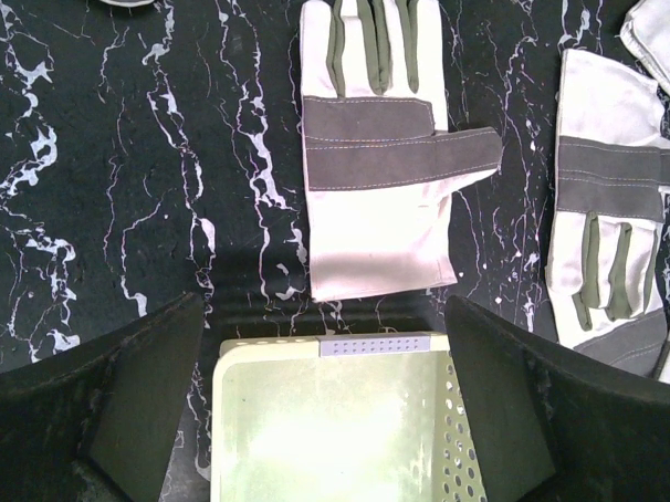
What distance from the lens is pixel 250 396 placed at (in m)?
0.341

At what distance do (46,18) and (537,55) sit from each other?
420 millimetres

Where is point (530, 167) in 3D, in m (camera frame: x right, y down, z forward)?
(0.190, -0.081, 0.423)

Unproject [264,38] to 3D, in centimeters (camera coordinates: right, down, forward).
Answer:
(-5.6, -16.9, 34.0)

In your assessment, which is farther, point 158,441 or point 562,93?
point 562,93

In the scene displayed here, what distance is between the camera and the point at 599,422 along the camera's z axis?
66mm

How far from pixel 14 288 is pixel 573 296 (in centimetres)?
48.3

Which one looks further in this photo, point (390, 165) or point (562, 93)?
point (562, 93)

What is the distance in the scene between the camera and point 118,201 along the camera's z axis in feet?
1.019

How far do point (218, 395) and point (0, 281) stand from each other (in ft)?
0.577

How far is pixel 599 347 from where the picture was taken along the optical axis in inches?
17.59

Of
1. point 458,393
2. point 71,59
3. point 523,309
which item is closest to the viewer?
point 71,59

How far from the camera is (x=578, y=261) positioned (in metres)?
0.420

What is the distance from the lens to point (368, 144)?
0.358 meters

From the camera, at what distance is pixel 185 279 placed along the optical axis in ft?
1.072

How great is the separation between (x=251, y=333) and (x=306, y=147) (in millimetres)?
154

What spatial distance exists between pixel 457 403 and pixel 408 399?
43 millimetres

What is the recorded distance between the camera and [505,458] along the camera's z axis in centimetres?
10.0

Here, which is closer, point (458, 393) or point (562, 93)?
point (458, 393)

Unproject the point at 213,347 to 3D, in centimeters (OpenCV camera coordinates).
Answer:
(-9.4, 7.5, 33.5)

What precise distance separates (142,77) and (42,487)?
1.018 feet

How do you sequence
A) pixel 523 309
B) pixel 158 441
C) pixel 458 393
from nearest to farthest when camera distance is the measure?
pixel 158 441, pixel 458 393, pixel 523 309

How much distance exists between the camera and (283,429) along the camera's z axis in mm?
350
